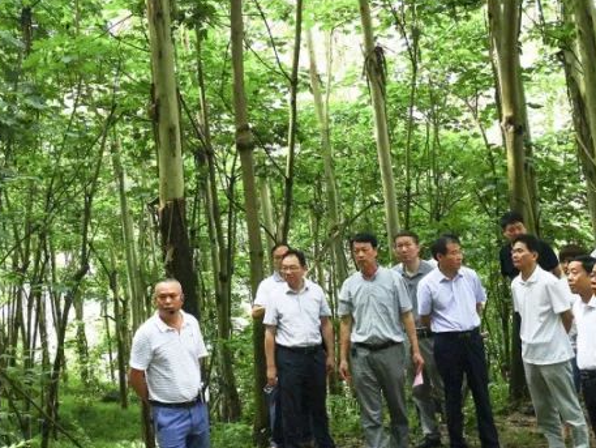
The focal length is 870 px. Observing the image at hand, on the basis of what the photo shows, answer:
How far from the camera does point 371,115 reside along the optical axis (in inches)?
554

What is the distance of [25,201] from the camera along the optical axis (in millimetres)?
9499

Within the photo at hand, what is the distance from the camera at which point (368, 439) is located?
21.1ft

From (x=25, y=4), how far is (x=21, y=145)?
135cm

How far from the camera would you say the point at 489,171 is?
12.7 m

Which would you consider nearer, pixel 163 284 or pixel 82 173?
pixel 163 284

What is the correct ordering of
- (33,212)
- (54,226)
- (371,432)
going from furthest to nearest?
1. (54,226)
2. (33,212)
3. (371,432)

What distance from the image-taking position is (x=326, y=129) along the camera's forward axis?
12860mm

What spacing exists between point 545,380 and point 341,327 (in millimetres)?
1451

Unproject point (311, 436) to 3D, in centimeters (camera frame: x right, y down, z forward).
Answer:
(9, 171, 707)

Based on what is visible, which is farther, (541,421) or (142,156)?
(142,156)

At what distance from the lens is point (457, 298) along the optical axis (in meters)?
6.72

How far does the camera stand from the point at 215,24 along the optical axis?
25.6 feet

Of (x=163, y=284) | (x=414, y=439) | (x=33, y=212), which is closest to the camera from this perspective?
(x=163, y=284)

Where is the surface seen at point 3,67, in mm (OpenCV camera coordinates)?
(-2483, -1320, 7129)

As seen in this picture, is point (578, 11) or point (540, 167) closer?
point (578, 11)

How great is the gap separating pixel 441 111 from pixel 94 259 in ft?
27.0

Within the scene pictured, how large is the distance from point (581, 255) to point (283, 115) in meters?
5.65

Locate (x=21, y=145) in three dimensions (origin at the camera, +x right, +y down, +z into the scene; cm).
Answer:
(-263, -74, 806)

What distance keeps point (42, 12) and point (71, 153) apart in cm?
159

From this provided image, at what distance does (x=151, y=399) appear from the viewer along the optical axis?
4.96m

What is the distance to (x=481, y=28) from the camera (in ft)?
41.4

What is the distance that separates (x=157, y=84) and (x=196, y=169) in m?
5.61
